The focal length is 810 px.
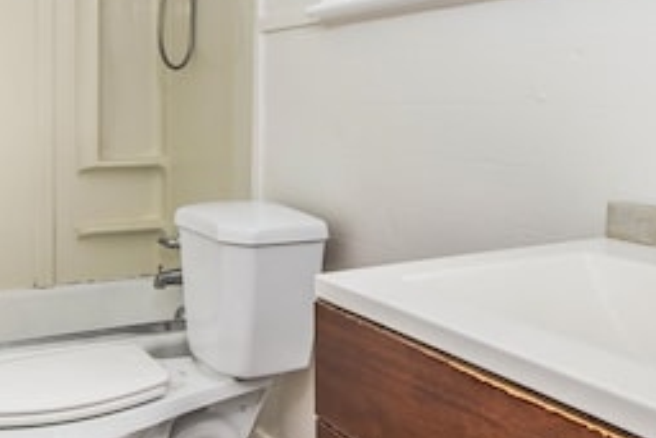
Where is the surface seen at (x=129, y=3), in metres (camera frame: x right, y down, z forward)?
(-0.71, -0.78, 2.85)

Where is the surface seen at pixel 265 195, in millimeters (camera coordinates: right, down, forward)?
(-165, -67, 2144)

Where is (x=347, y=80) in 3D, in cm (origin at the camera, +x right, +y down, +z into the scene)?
(4, -31, 177)

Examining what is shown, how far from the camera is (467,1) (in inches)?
54.6

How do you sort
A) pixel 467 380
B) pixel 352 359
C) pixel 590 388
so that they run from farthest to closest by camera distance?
pixel 352 359 → pixel 467 380 → pixel 590 388

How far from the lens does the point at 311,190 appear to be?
1.93 metres

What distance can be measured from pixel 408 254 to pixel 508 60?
1.51 feet

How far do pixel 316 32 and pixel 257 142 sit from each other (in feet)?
1.33

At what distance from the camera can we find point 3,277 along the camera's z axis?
109 inches

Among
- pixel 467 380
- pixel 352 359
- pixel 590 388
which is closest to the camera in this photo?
pixel 590 388

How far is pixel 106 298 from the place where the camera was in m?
2.65

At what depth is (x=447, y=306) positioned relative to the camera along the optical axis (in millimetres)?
796

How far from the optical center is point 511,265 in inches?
39.1

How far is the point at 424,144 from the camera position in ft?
5.05

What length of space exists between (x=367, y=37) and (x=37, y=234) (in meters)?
1.62

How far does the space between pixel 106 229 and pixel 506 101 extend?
191cm

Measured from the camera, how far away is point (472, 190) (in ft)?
4.66

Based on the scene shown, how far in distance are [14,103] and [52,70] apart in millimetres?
171

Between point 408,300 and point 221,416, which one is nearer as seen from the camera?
point 408,300

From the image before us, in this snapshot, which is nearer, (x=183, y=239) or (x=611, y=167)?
(x=611, y=167)

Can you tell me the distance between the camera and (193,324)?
1864 millimetres

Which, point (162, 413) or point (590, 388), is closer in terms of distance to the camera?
point (590, 388)

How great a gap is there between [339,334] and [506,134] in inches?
23.2
